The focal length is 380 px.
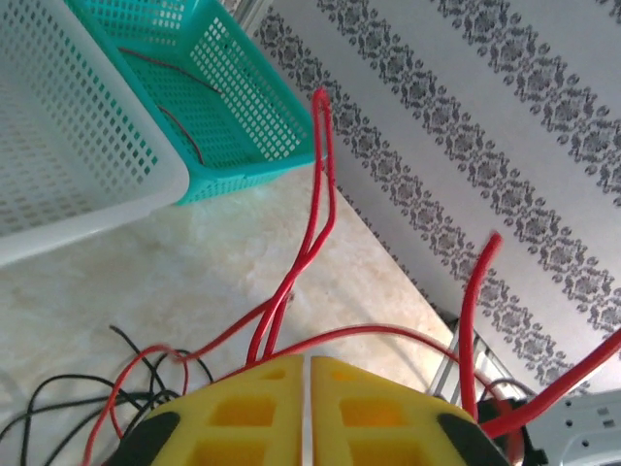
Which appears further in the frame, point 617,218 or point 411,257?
point 411,257

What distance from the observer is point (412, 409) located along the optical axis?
0.07m

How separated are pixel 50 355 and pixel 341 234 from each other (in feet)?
1.44

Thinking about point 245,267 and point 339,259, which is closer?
point 245,267

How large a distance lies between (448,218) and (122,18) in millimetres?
607

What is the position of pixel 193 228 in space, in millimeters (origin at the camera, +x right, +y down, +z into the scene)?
(-133, -9, 460)

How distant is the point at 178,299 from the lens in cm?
39.7

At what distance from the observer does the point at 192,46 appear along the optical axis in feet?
2.06

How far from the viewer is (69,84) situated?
38.7 centimetres

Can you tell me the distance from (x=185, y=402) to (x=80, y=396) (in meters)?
0.30

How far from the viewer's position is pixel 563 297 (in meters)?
0.62

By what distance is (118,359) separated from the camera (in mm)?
331

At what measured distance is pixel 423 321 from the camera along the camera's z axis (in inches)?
25.14

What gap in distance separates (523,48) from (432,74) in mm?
133

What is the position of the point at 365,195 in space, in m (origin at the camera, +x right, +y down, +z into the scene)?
(0.122, -0.081, 0.761)

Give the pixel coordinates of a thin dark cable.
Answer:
(183, 127)

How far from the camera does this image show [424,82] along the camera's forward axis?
2.092 feet

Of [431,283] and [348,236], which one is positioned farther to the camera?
[431,283]
